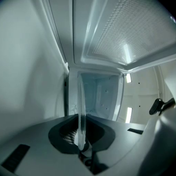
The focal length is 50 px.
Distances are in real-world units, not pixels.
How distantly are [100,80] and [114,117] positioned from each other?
26.0cm

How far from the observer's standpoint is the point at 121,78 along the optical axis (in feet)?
0.686

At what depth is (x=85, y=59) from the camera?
117 millimetres

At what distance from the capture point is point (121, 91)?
21.4 cm

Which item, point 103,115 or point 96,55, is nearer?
point 96,55

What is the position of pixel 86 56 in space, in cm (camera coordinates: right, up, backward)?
(-0.2, 7.4, -10.9)

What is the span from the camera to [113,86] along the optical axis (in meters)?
0.239

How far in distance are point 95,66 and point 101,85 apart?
0.250m

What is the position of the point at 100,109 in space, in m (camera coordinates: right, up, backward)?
(0.096, -0.167, -0.381)

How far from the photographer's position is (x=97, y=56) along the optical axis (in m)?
0.113

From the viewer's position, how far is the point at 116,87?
220 millimetres

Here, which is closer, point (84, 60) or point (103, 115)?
point (84, 60)

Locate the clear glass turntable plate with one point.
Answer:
(81,113)

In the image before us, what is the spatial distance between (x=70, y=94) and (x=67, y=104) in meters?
0.039

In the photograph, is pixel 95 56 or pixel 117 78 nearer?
pixel 95 56

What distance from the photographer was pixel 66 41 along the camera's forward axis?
0.189 feet

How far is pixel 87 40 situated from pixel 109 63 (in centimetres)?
9.0

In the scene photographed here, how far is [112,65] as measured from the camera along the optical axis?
0.466 ft
